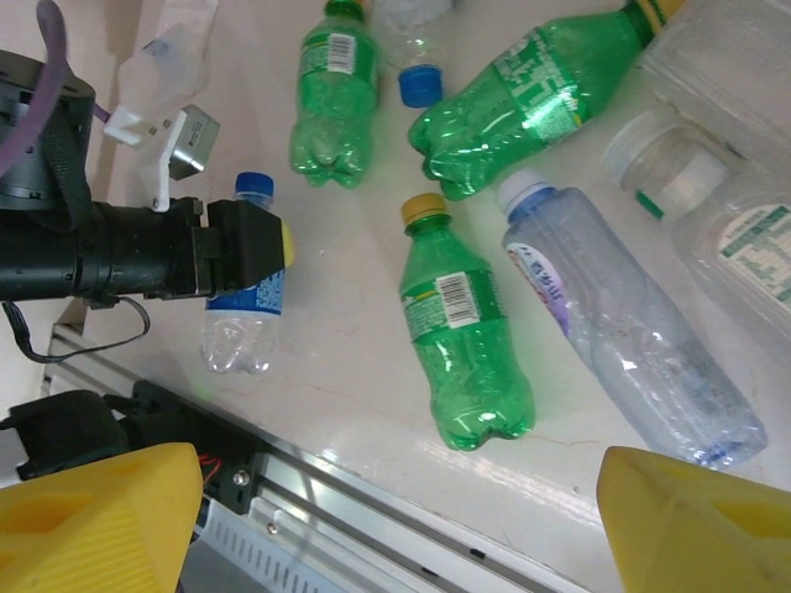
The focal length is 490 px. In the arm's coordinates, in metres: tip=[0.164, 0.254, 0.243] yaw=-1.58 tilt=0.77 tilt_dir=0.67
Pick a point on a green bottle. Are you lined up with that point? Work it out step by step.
Green bottle: at (482, 394)
Spot straight below the gripper: (597, 388)
Error right in the picture ~ -0.053 m
Error up in the picture ~ -0.001 m
Picture right, in the arm's axes = (cos(yaw), sin(yaw)) = (cos(-1.58), sin(-1.58)) = (-0.009, -1.000)
Picture up, in the arm's axes = (-sin(yaw), cos(yaw)) = (1.000, -0.009)
Move = error right * picture right + error up * picture up = -0.053 * (-0.009, -1.000) + (-0.001) * (1.000, -0.009) = (-0.001, 0.053) m
New position = tip + move = (0.164, 0.254) + (-0.001, 0.053) = (0.163, 0.307) m
Distance to move = sqrt((-0.001)**2 + 0.053**2) = 0.053 m
Lined up (within 0.02 m)? 0.053 >= 0.02, so no
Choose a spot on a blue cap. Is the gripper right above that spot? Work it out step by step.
Blue cap: at (422, 80)
Spot straight below the gripper: (597, 388)
Error right in the picture ~ -0.099 m
Error up in the picture ~ 0.205 m
Picture right, in the arm's axes = (cos(yaw), sin(yaw)) = (cos(-1.58), sin(-1.58)) = (-0.009, -1.000)
Picture up, in the arm's axes = (-sin(yaw), cos(yaw)) = (1.000, -0.009)
Move = error right * picture right + error up * picture up = -0.099 * (-0.009, -1.000) + 0.205 * (1.000, -0.009) = (0.206, 0.097) m
New position = tip + move = (0.164, 0.254) + (0.206, 0.097) = (0.370, 0.351) m
Distance to move = sqrt(0.206**2 + 0.097**2) = 0.228 m
Lined up (within 0.02 m)? 0.228 >= 0.02, so no
